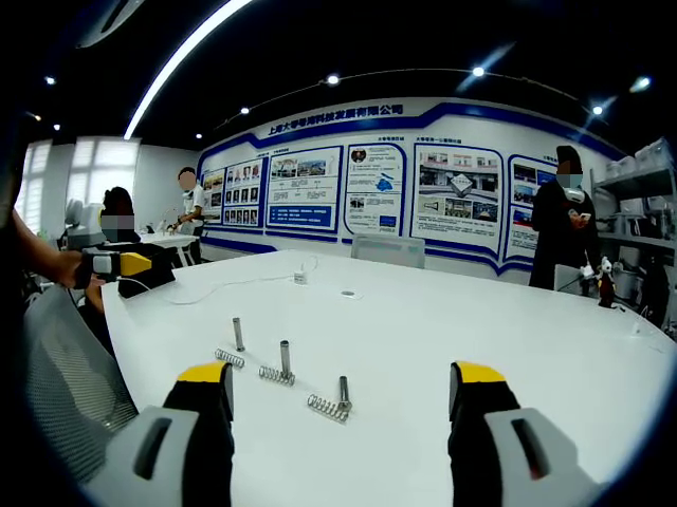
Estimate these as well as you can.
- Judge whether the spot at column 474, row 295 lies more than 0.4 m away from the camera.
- yep
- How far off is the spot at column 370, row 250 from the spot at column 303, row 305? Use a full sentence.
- The Euclidean distance from the spot at column 303, row 305 to the spot at column 370, row 250 measures 0.806 m.
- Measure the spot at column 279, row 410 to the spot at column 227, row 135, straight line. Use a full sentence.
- Taking depth into account, the spot at column 279, row 410 and the spot at column 227, row 135 are 4.583 m apart.
